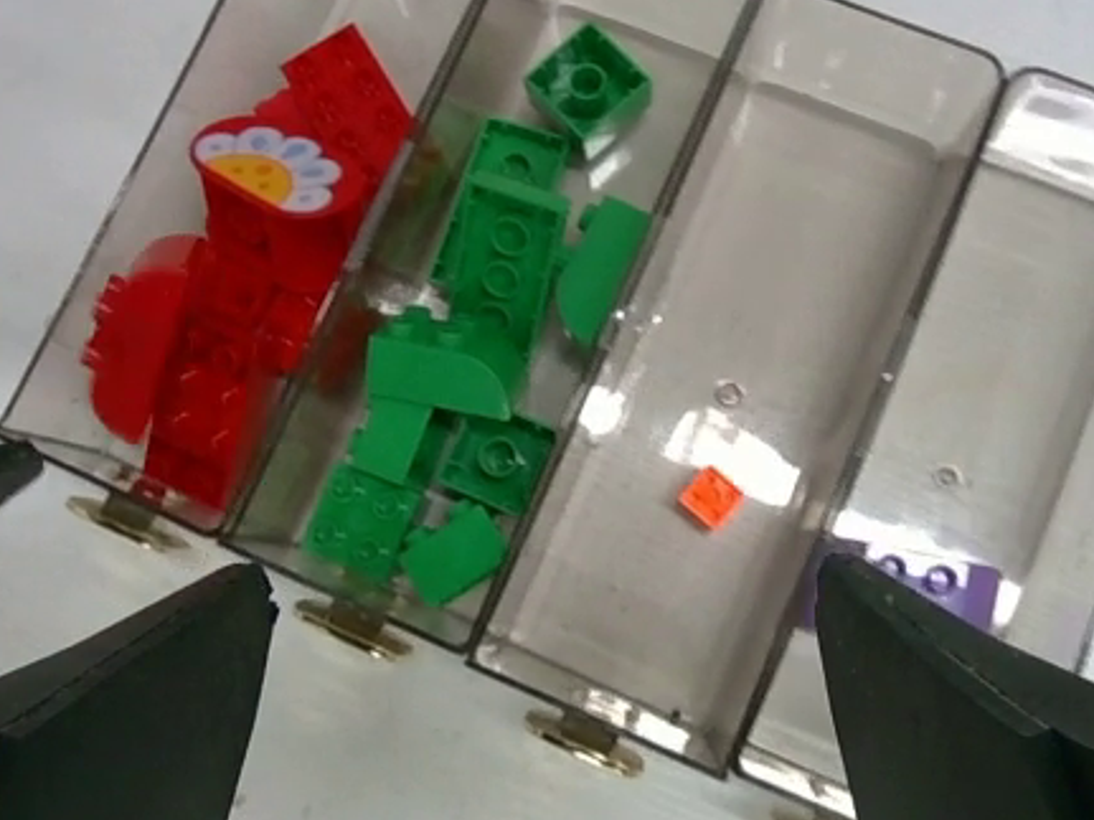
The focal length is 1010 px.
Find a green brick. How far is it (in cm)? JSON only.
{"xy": [590, 87], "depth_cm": 34.8}
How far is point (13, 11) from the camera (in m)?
0.385
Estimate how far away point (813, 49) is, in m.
0.335
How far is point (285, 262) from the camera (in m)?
0.327
